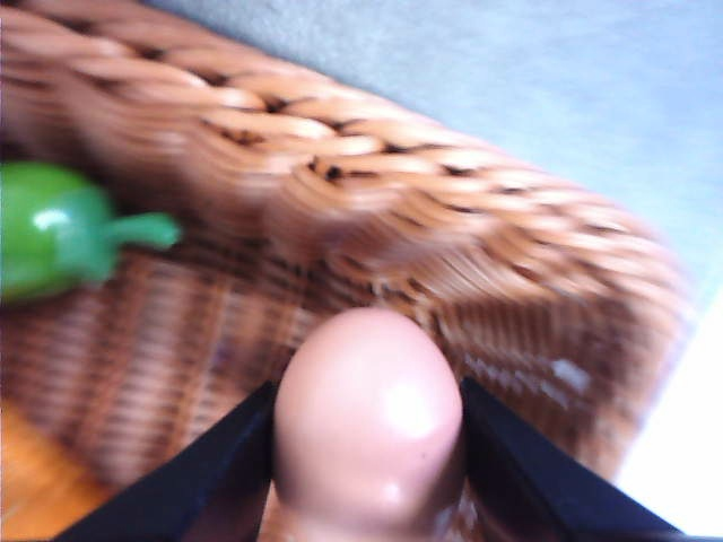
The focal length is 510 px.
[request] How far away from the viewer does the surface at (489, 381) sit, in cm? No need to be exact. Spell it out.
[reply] fifteen centimetres
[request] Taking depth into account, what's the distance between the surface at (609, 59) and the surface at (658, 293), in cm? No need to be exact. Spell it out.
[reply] nine centimetres
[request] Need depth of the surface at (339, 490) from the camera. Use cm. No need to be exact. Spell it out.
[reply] nine centimetres
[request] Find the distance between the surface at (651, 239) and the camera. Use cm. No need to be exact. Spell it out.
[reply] eleven centimetres
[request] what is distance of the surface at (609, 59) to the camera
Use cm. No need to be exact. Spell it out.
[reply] sixteen centimetres
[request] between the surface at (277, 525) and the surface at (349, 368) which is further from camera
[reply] the surface at (277, 525)
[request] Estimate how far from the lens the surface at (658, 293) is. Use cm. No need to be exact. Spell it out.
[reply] eleven centimetres
